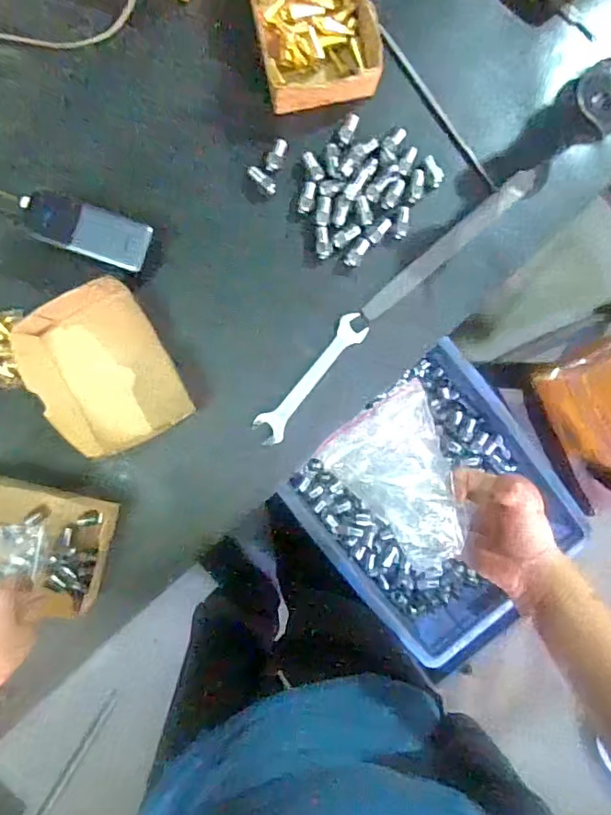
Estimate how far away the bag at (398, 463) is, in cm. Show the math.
Edges: (354, 417), (461, 555)
Actual size ≈ 13.6 cm
Apparent size = √((461 - 354)² + (555 - 417)²) = 175 px
Focal length ≈ 530 px
Depth = focal length × actual size / apparent size = 530 × 13.6 / 175 = 41.2 cm
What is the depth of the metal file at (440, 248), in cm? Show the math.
Edges: (364, 318), (536, 171)
Actual size ≈ 26.4 cm
Apparent size = √((536 - 364)² + (318 - 171)²) = 226 px
Depth = focal length × actual size / apparent size = 530 × 26.4 / 226 = 61.9 cm
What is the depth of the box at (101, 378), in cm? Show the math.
Edges: (57, 296), (140, 444)
Actual size ≈ 18.3 cm
Apparent size = √((140 - 57)² + (444 - 296)²) = 170 px
Depth = focal length × actual size / apparent size = 530 × 18.3 / 170 = 57.1 cm
